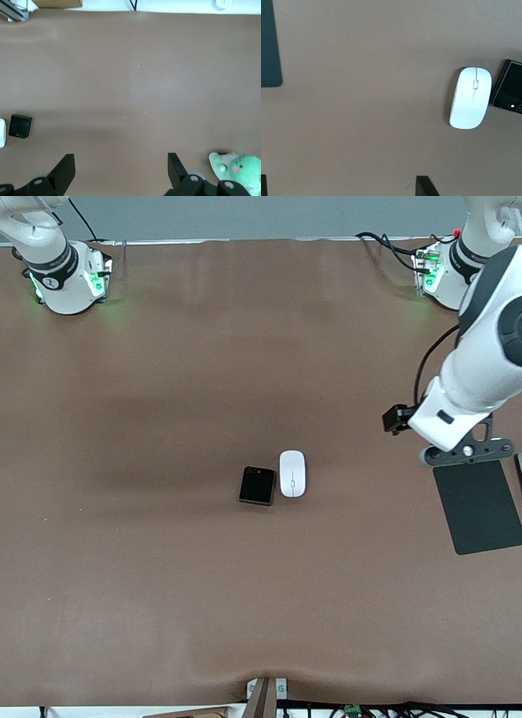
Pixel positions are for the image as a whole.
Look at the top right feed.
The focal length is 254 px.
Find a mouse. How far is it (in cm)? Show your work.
Position in the image: (470, 98)
Edge pixels: (464, 129), (478, 68)
Apparent span = √((478 − 464)² + (129 − 68)²) = 63 px
Real span ≈ 11.0 cm
Distance = focal length × real span / apparent span = 254 × 11.0 / 63 = 44.3 cm
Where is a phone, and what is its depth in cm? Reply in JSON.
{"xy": [519, 85], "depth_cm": 42.7}
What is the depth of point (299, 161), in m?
0.493
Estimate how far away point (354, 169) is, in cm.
49.5
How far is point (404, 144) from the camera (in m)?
0.478
